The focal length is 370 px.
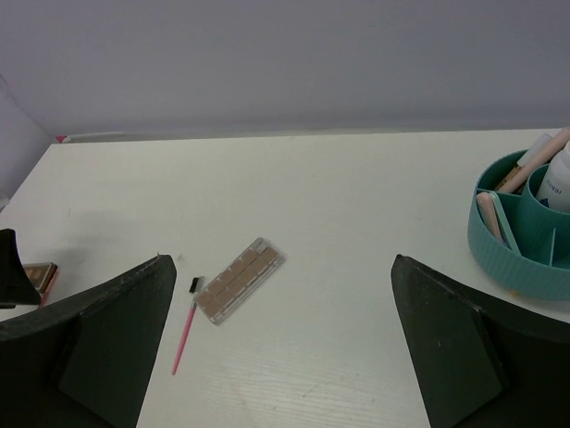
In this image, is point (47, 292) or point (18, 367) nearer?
point (18, 367)

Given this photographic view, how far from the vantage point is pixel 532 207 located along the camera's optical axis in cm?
34.3

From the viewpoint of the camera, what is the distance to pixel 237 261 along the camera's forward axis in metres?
0.512

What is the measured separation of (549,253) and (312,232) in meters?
0.276

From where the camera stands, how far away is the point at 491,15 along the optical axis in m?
0.446

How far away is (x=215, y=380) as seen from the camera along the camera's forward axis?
1.434ft

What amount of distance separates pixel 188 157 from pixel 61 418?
2.113ft

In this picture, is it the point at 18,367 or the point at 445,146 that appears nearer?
the point at 18,367

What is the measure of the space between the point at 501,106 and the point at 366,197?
247mm

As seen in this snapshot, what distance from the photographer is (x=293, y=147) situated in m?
0.627

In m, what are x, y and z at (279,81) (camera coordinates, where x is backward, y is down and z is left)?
(-0.605, -0.220, 0.009)

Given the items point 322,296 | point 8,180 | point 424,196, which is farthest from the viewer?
point 8,180

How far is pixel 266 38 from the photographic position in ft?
1.784

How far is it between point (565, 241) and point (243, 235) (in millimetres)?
388

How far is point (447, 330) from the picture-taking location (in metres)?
0.097

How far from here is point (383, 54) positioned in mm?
521

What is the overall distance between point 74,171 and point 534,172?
80.4cm

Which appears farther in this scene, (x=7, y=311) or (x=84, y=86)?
(x=84, y=86)

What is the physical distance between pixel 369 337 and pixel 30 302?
48.4 cm

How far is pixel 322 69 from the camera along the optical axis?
0.565 metres

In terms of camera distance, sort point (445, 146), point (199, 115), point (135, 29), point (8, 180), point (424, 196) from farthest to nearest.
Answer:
1. point (8, 180)
2. point (199, 115)
3. point (135, 29)
4. point (445, 146)
5. point (424, 196)

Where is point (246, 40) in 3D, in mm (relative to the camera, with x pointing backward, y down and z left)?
(-553, -265, 59)

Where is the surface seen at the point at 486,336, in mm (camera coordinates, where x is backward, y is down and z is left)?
(-79, 27, -44)
